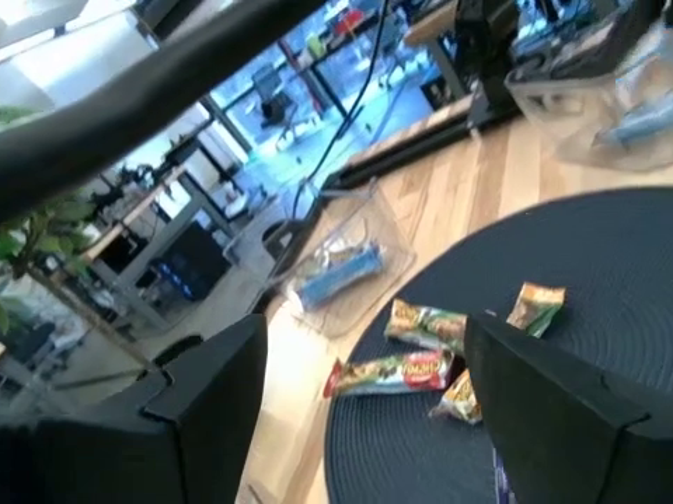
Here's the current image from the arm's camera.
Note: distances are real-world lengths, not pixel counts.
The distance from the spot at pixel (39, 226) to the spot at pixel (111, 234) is 3.140 m.
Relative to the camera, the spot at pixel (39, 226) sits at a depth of 0.402 m.
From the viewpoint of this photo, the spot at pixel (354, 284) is 0.569 m away.
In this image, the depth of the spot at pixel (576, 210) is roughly 0.435 m.
